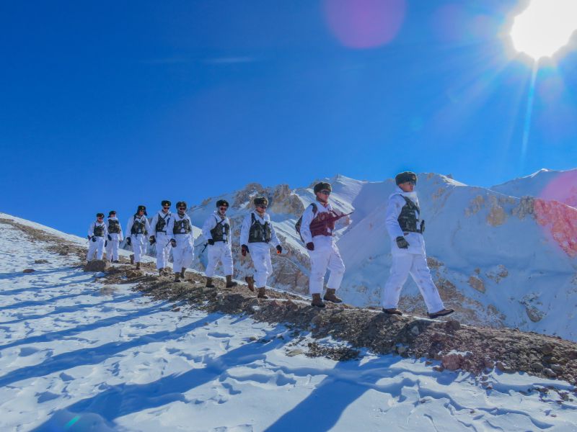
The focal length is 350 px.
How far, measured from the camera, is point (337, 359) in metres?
4.00

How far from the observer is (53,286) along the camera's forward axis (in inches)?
360

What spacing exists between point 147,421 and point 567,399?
332cm

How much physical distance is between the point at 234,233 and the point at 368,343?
44764 millimetres

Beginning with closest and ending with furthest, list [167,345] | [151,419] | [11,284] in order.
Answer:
1. [151,419]
2. [167,345]
3. [11,284]

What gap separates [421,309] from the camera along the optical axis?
26656mm

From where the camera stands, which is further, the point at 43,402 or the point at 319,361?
the point at 319,361

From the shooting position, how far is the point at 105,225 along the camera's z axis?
14.4 metres

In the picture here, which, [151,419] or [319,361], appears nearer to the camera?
[151,419]

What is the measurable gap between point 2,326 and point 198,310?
3075mm

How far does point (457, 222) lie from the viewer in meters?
36.0

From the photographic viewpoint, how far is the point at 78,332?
549cm

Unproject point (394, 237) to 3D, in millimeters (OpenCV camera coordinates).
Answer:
(1574, 328, 5285)

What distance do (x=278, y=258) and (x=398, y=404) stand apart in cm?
4057

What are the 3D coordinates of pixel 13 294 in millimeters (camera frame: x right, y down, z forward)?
(-6312, 1795, 8141)

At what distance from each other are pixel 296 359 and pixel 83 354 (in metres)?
2.71

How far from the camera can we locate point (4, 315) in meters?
6.43

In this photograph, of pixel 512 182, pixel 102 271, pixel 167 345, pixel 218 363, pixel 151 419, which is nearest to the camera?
pixel 151 419

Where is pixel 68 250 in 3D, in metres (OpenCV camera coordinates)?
(-10.88, 1.69, 17.52)

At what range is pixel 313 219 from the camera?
20.8 ft

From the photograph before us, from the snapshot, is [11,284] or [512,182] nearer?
[11,284]

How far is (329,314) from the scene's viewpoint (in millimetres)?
5395

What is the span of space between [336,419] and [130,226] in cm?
1230
